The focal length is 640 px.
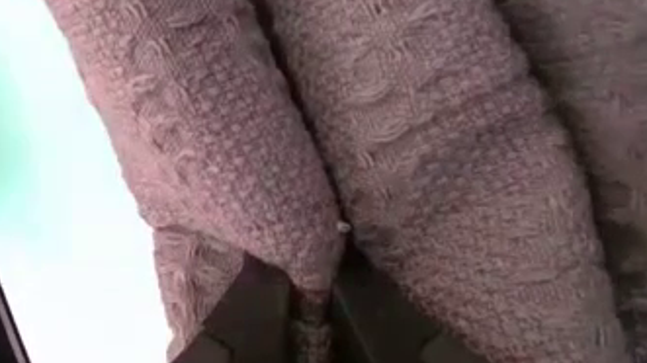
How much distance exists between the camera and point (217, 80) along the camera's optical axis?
100 mm

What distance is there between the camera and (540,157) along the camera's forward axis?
98mm

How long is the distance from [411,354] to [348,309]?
1.4 centimetres

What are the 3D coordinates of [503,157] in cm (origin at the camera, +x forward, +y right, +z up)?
(9.7, 2.6, 0.4)

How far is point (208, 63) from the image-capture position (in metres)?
0.100

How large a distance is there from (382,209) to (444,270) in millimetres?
13

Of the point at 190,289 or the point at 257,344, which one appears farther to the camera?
the point at 190,289

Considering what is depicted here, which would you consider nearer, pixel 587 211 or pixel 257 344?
pixel 257 344

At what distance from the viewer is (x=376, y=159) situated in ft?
0.326

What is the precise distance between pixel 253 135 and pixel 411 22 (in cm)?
2.9

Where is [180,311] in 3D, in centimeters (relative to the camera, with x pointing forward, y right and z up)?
(10.8, -2.5, -2.3)

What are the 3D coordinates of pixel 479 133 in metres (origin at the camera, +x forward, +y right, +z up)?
(0.096, 0.022, 0.007)

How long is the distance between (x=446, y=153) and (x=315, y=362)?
36 millimetres

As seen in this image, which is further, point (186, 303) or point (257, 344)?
point (186, 303)

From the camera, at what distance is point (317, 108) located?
0.343ft

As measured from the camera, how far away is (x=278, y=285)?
3.53 inches

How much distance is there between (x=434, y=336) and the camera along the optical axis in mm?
76

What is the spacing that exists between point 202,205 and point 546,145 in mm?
53

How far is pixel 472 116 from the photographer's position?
3.74 inches

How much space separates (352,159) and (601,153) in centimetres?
3.7

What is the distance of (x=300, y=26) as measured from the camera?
0.103 metres
